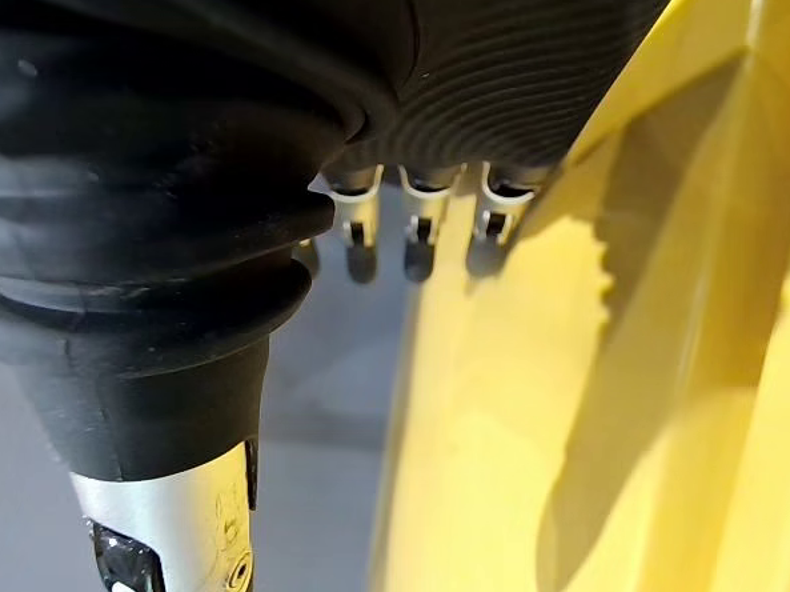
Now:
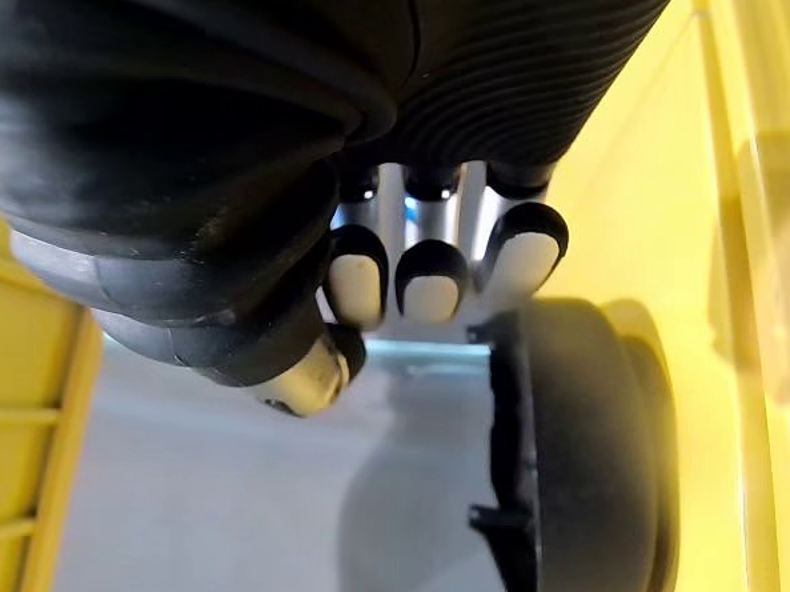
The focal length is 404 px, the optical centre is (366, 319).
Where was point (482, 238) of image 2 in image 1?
moved
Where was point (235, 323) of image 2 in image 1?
on the gripper
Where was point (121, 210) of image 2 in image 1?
on the gripper
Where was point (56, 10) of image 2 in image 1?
on the gripper
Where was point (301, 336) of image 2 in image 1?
on the gripper
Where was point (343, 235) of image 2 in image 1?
moved
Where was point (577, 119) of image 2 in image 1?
on the gripper
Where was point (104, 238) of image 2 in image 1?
on the gripper
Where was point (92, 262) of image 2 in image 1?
moved
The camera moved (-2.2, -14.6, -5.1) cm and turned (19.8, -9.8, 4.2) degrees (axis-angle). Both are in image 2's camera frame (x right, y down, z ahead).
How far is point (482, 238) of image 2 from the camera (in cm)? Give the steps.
Same point in image 1: it moved, so can't triangulate
Depth ~ 11.5 cm
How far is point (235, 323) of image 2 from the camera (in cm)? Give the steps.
Same point in image 1: it moves with the camera, so can't triangulate
Depth ~ 6.2 cm
